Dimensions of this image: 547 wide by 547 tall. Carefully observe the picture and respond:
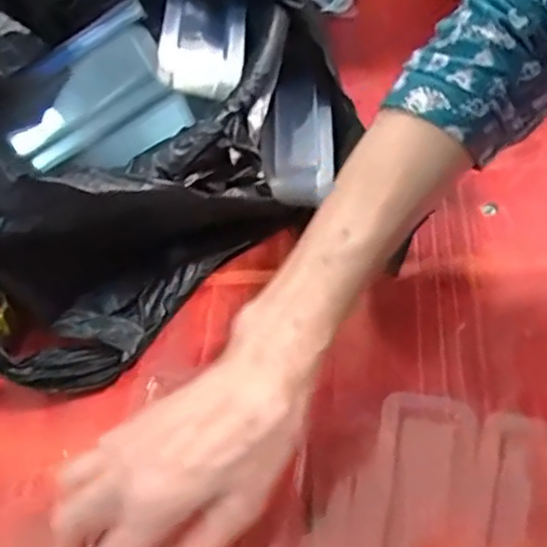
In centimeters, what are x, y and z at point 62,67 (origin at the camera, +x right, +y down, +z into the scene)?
(-12.5, -12.1, 36.2)

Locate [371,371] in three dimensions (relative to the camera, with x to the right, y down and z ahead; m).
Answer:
(0.056, 0.057, 0.370)

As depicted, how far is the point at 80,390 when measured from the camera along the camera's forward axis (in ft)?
1.23

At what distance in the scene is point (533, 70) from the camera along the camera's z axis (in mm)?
298

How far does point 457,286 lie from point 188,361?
168 millimetres

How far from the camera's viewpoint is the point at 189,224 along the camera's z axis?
0.36 m

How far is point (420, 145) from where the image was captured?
0.964 ft

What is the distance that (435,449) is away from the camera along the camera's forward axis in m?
0.33

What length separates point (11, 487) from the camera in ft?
1.18

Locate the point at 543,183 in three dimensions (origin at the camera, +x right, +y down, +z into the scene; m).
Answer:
(0.172, -0.058, 0.418)

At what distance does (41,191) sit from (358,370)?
201 mm

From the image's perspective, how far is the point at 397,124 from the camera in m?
0.30

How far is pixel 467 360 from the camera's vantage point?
356 mm

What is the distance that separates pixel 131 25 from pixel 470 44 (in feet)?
0.64

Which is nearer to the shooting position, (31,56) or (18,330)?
(31,56)

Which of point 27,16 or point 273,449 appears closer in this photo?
point 273,449

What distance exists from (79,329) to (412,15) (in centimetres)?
36.0

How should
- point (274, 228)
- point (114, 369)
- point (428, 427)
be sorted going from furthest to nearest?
point (274, 228), point (114, 369), point (428, 427)

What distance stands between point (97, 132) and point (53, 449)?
19.1cm

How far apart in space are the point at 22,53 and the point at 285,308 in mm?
205

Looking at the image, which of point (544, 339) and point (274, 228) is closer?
point (544, 339)

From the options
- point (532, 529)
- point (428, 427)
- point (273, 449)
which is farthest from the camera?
point (428, 427)

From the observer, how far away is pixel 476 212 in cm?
41.1
